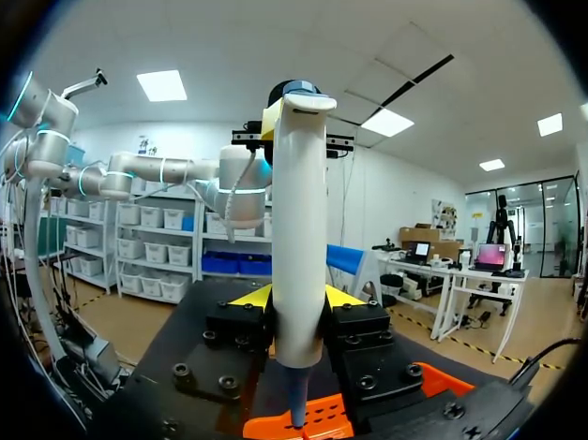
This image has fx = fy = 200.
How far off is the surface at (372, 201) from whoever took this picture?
323.5 centimetres or so.
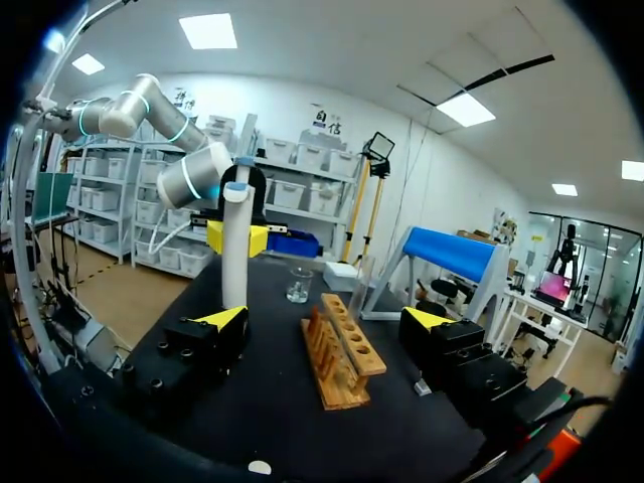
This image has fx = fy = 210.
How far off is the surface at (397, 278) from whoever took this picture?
294.1 centimetres or so.
